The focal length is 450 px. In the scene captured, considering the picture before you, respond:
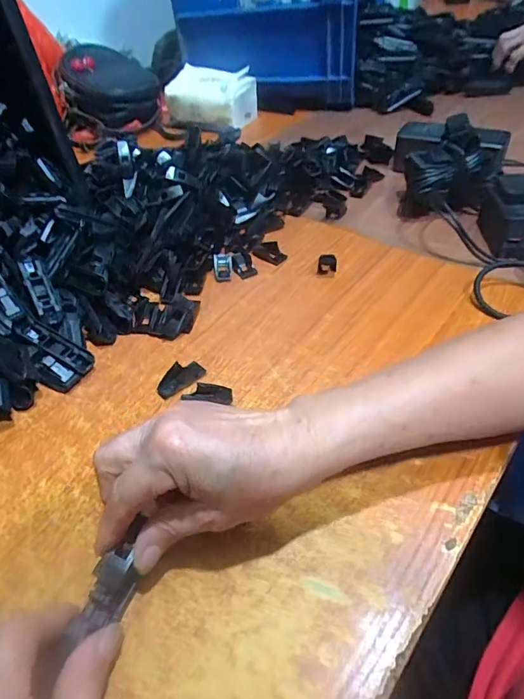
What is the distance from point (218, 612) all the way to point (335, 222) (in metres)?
0.426

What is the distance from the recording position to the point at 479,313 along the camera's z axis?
0.405 meters

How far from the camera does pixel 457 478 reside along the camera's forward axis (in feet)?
0.987

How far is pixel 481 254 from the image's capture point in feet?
1.454

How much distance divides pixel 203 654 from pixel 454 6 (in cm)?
195.4

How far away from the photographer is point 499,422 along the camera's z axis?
0.884 feet

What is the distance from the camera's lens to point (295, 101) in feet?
2.786

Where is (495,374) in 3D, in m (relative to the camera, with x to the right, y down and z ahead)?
(0.135, 0.014, 0.262)

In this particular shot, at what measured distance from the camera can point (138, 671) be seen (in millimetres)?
243

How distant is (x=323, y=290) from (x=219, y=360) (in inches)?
5.14

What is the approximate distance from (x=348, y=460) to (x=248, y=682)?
0.412 feet

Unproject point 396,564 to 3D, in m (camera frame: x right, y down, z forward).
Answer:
(0.080, 0.127, 0.267)

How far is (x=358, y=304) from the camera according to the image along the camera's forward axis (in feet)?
1.417

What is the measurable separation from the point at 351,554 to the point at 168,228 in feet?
1.221

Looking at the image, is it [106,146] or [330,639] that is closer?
[330,639]

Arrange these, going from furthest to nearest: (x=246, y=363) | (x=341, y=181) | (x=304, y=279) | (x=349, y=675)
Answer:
(x=341, y=181), (x=304, y=279), (x=246, y=363), (x=349, y=675)

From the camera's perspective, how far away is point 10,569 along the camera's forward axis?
29.1 centimetres

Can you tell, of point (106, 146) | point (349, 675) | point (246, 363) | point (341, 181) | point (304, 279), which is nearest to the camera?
point (349, 675)

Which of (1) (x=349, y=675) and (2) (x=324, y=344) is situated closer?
(1) (x=349, y=675)

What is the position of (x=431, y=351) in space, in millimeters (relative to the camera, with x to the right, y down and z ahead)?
(109, 1, 292)

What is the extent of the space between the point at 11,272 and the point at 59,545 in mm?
282

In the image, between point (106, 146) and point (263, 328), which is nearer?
point (263, 328)

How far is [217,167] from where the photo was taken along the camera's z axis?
56.1 centimetres
